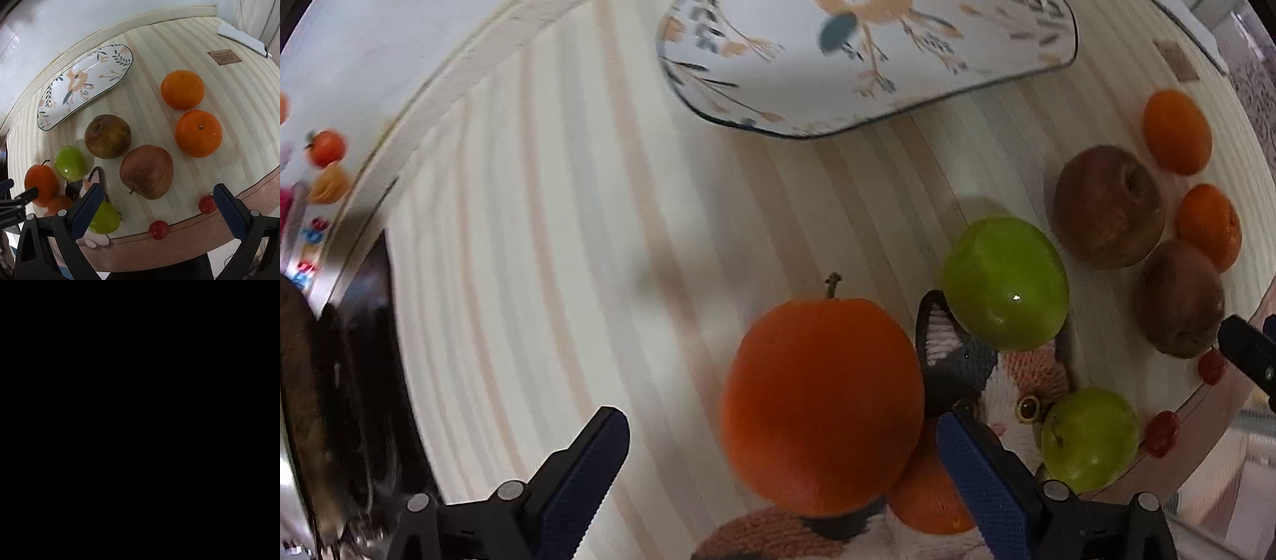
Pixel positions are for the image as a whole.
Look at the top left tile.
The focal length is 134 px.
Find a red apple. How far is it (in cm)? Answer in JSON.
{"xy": [147, 171], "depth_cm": 14.2}
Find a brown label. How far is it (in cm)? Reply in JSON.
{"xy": [225, 57], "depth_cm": 22.3}
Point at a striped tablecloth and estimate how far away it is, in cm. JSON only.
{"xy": [234, 108], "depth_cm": 19.7}
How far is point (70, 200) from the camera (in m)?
0.18
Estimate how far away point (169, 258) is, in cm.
16.0
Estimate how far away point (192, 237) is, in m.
0.16
